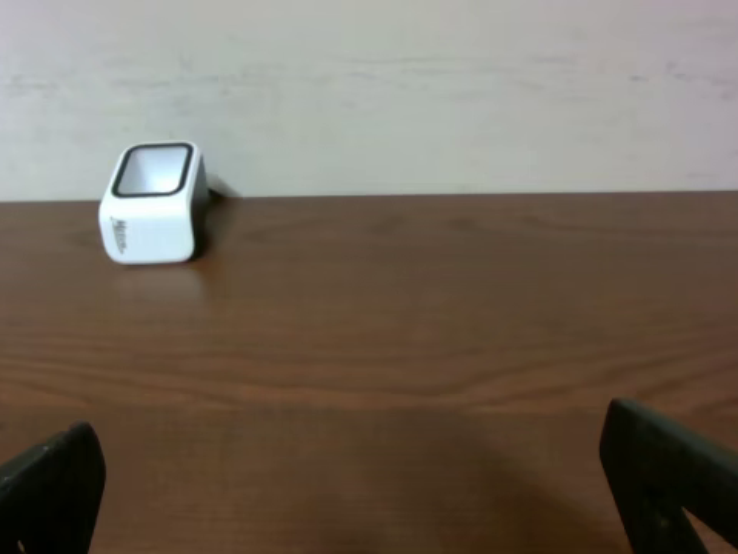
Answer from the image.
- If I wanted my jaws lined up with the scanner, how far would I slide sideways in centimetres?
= left 17.0
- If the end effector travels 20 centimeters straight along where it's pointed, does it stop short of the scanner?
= Yes
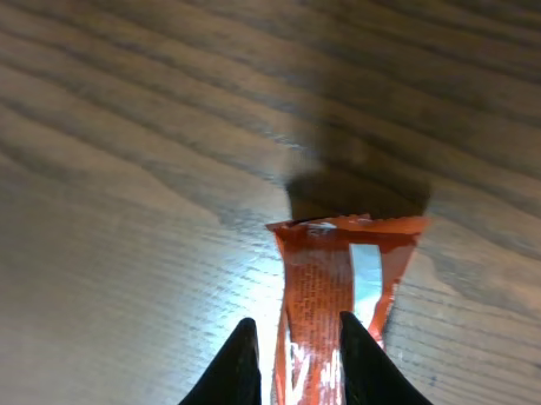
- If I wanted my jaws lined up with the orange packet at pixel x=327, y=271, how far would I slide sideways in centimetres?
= right 1.1
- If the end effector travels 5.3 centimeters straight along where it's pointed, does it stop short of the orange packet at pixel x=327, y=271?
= No
